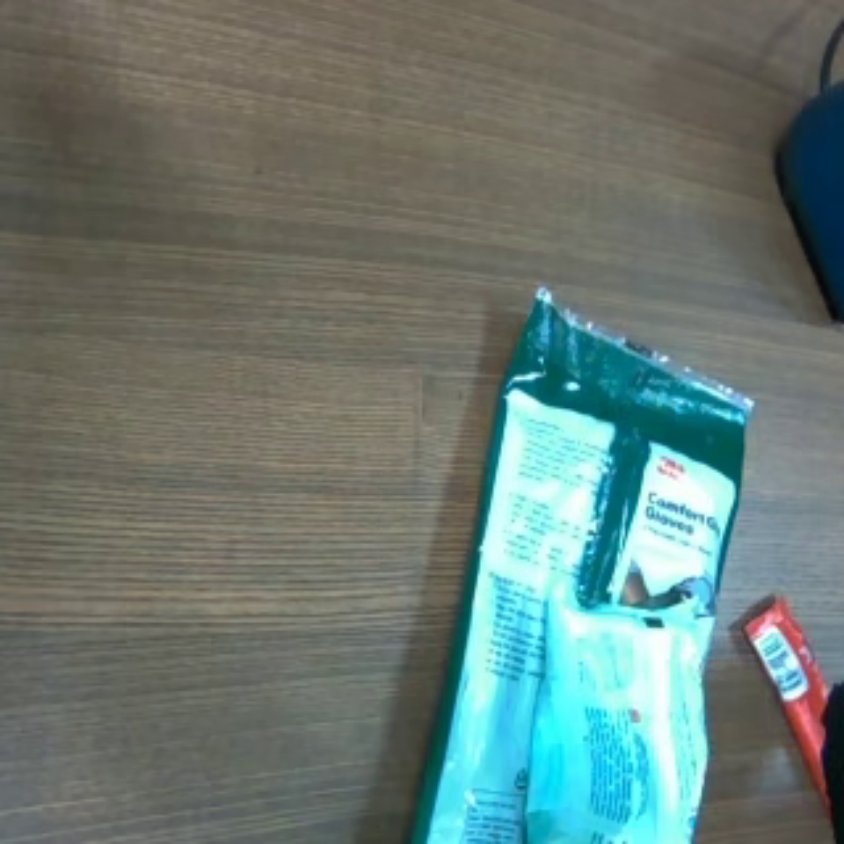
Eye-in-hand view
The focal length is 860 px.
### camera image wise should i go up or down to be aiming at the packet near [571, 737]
Shift down.

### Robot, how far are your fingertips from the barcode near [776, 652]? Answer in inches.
Estimated at 14 in.

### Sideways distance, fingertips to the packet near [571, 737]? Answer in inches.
That's 3 in to the right.

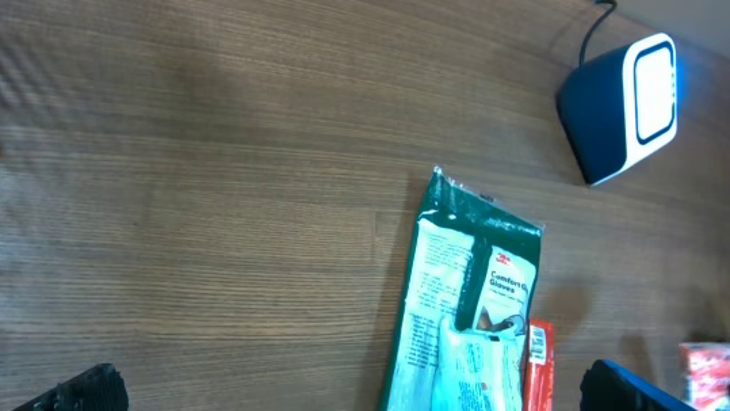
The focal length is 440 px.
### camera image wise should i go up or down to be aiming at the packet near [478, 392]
Shift down.

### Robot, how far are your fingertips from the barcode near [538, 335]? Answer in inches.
Estimated at 14 in.

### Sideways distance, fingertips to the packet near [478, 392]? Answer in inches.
That's 3 in to the right.

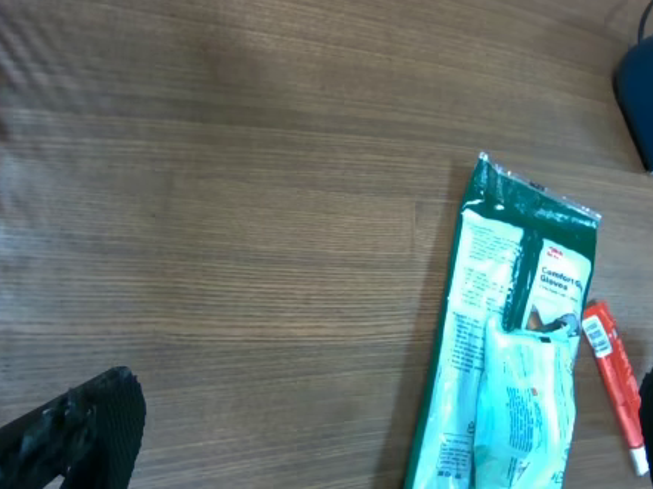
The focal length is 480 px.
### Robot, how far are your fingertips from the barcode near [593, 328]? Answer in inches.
Estimated at 14 in.

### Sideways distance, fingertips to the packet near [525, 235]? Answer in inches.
That's 4 in to the right.

